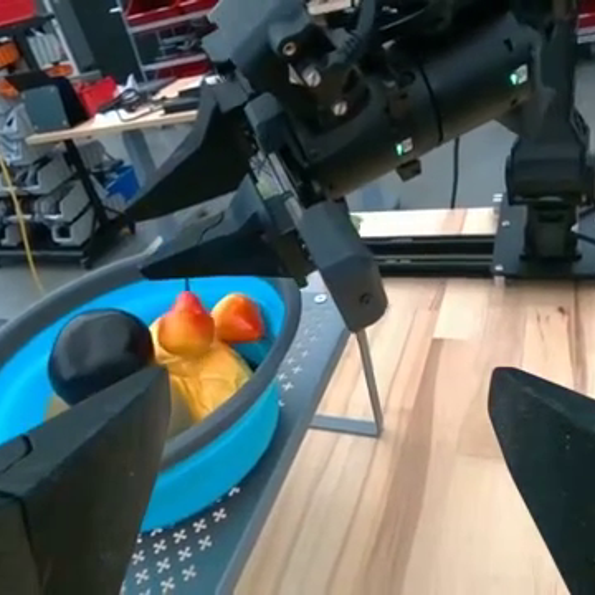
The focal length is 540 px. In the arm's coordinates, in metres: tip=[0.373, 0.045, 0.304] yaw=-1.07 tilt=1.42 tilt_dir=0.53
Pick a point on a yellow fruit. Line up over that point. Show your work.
Yellow fruit: at (195, 377)
Where the gripper would land: below the image
Offset right in the image: about -0.079 m
Offset up in the image: about 0.146 m
Image right, in the arm's axes = (cos(yaw), sin(yaw)) = (cos(-1.07), sin(-1.07)) = (0.480, -0.877)
Image up, in the arm's axes = (-sin(yaw), cos(yaw)) = (0.877, 0.480)
Move = offset right * image right + offset up * image up = -0.079 * (0.480, -0.877) + 0.146 * (0.877, 0.480) = (0.090, 0.139) m
Target = tip + move = (0.373, 0.045) + (0.090, 0.139) = (0.463, 0.184) m
Length of the move = sqrt(0.090^2 + 0.139^2) = 0.166 m
Lined up before the move (within 0.02 m)? 0.166 >= 0.02, so no
